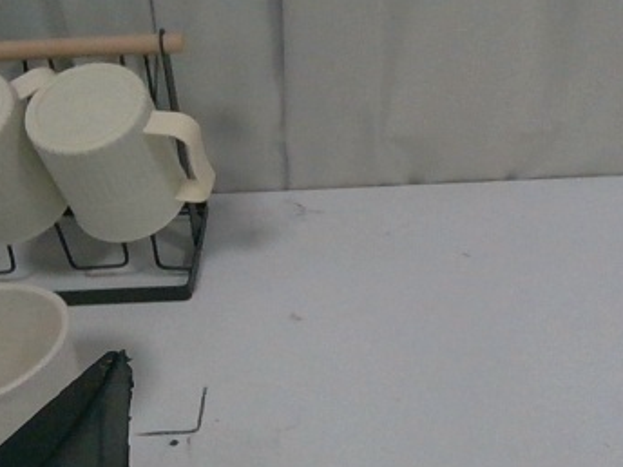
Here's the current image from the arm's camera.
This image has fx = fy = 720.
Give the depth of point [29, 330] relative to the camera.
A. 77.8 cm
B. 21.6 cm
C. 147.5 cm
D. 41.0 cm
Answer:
D. 41.0 cm
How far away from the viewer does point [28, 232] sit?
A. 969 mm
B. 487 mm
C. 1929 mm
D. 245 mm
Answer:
B. 487 mm
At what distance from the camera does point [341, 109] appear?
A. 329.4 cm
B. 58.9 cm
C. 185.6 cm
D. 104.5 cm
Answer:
B. 58.9 cm
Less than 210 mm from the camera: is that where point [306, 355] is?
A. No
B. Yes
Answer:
A. No
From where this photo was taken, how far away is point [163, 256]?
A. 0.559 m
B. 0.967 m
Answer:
A. 0.559 m
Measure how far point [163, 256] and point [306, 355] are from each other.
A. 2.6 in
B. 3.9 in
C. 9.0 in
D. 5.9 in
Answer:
D. 5.9 in
